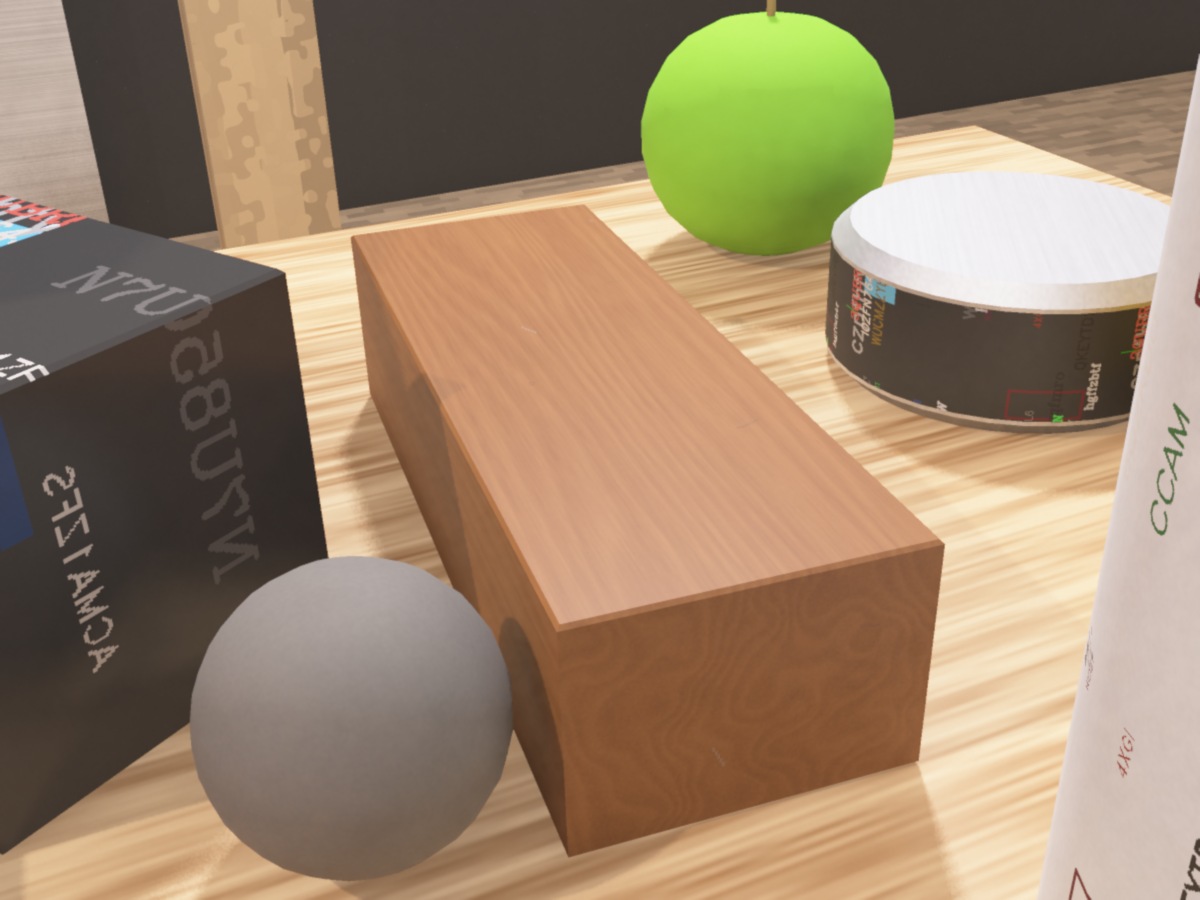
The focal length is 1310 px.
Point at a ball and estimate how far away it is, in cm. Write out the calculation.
Position in the image: (351, 718)
Endpoints: (263, 856), (438, 580)
Span in the image = √((438 − 263)² + (856 − 580)²) = 327 px
Actual span ≈ 4.1 cm
Distance = focal length × actual span / span in the image = 1310 × 4.1 / 327 = 16.4 cm
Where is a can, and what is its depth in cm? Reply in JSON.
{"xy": [996, 298], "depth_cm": 27.0}
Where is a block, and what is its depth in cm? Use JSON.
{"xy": [643, 528], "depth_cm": 18.2}
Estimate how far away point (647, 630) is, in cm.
16.7
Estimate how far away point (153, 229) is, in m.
2.484
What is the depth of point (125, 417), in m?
0.182
